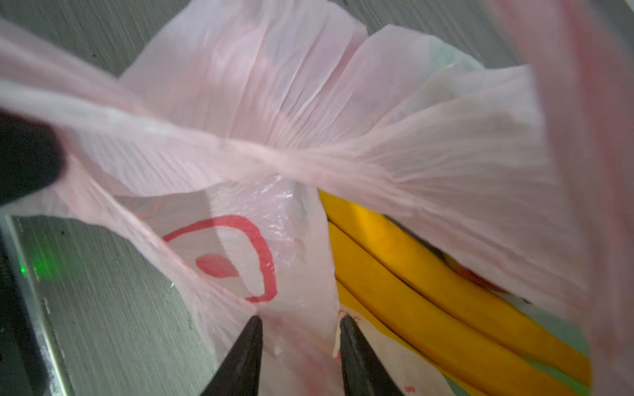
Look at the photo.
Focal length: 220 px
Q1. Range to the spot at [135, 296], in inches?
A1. around 7.4 in

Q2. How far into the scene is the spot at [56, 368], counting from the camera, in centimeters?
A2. around 17.4 cm

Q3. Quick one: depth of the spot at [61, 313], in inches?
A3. around 7.2 in

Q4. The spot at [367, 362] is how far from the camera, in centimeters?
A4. around 6.6 cm

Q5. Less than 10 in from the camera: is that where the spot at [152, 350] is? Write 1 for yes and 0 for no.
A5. 1

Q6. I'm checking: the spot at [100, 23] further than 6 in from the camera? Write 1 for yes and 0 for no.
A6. 1

